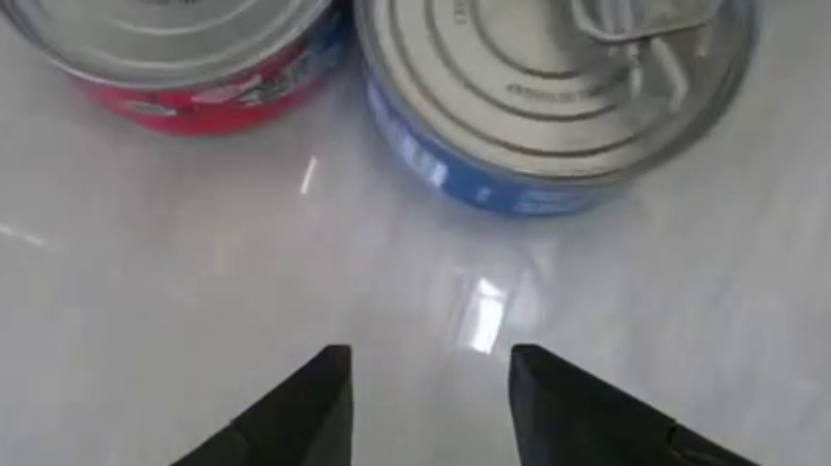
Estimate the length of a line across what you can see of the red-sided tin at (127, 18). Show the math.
Actual size: about 7.0 cm
Edge pixels: (8, 18), (332, 18)
Apparent size = 332 - 8 = 324 px
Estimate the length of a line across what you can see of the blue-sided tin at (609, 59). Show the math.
Actual size: about 7.6 cm
Edge pixels: (365, 59), (750, 59)
Apparent size = 750 - 365 = 385 px
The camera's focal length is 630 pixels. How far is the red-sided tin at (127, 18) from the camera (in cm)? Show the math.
Distance from the camera = focal length * actual size / apparent size = 630 * 7.0 / 324 = 13.6 cm
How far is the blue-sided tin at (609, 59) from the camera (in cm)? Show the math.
Distance from the camera = focal length * actual size / apparent size = 630 * 7.6 / 385 = 12.4 cm
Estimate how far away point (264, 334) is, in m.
0.159
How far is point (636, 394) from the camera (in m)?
0.157
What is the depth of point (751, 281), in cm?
16.1
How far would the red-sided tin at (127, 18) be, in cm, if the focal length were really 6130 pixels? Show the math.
Distance from the camera = focal length * actual size / apparent size = 6130 * 7.0 / 324 = 132.4 cm
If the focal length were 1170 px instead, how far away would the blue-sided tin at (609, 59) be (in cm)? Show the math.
Distance from the camera = focal length * actual size / apparent size = 1170 * 7.6 / 385 = 23.1 cm
